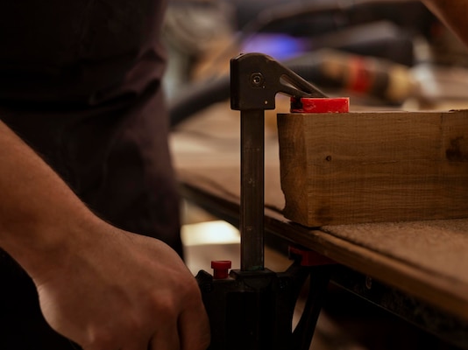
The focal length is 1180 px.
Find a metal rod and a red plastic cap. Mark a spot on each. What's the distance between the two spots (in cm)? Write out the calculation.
Metal rod: pixel (252, 190), depth ~ 103.0 cm
Red plastic cap: pixel (323, 105), depth ~ 101.7 cm
Offset across the image ~ 9.6 cm
Depth offset = 103.0 - 101.7 = 1.3 cm
Straight-line distance = sqrt(offset across the image**2 + depth offset**2) = sqrt(9.6**2 + 1.3**2) = 9.7 cm
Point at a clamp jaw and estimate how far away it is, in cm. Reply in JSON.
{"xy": [265, 83], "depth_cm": 102.2}
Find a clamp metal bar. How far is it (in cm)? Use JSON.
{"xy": [251, 109], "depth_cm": 102.2}
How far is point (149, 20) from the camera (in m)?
1.310
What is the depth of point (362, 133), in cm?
101.6
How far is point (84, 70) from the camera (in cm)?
125.7
